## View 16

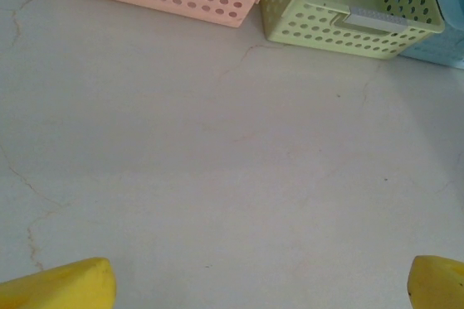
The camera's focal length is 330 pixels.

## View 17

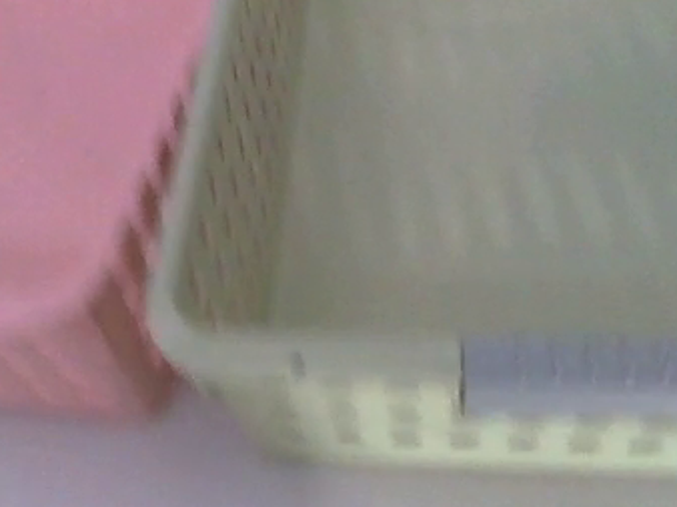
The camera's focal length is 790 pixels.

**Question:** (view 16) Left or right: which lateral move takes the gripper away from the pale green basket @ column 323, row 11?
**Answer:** Left

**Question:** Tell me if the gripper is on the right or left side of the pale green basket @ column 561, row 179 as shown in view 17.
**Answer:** Left

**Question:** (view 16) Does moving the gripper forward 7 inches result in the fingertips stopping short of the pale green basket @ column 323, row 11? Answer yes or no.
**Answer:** Yes

